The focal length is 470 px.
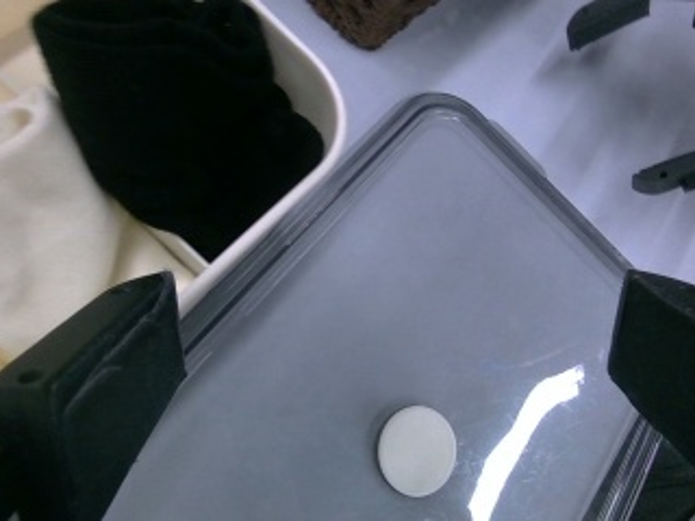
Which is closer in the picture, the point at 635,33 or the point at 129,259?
the point at 129,259

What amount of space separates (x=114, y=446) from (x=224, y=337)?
11.6 centimetres

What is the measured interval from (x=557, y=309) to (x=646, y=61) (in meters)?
0.187

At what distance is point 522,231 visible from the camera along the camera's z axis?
23.9 centimetres

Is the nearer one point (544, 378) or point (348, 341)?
point (348, 341)

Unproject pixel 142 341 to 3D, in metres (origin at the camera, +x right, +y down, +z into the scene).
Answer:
(-0.032, 0.013, 0.074)

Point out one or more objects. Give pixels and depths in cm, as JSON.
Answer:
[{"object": "white sock", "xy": [9, 261], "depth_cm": 11.7}]

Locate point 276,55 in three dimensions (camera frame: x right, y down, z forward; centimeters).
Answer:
(-2.0, -6.0, 13.7)

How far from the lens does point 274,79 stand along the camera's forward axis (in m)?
0.142

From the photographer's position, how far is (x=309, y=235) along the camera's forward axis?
7.95 inches

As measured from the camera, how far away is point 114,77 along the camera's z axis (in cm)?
10.8

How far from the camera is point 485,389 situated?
213 millimetres

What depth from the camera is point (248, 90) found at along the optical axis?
12.6 cm

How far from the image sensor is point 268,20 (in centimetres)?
13.0

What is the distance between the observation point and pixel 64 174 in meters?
0.118

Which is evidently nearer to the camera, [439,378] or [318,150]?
[318,150]

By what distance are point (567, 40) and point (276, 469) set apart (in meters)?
0.258

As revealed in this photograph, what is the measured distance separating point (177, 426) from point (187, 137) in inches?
4.11
